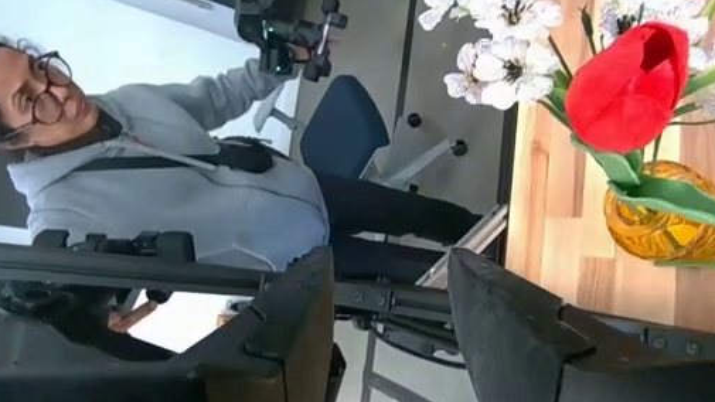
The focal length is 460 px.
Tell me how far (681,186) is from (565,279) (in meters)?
0.298

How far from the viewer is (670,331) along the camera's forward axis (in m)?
0.325

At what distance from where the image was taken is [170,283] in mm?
347

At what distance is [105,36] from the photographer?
108.74 inches

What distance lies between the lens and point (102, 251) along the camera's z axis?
33.5 cm

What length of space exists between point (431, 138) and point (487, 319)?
1990mm

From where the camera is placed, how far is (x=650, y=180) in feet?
0.666

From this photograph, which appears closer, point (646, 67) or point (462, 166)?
point (646, 67)

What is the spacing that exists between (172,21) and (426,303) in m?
3.133

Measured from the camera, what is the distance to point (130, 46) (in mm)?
2825

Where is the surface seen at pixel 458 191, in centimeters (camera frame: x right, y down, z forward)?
(39.7, -3.7, 181.1)

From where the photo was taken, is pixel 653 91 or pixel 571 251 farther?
pixel 571 251

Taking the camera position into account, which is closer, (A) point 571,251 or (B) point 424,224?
(A) point 571,251

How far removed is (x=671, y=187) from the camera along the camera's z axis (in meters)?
0.191

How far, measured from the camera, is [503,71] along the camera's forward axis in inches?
7.74

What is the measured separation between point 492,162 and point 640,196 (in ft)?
5.037

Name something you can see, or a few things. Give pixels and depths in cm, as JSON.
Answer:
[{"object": "blue office chair", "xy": [344, 128], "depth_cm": 170.9}]

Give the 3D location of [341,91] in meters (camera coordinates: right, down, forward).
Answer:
(-0.061, -0.433, 1.790)
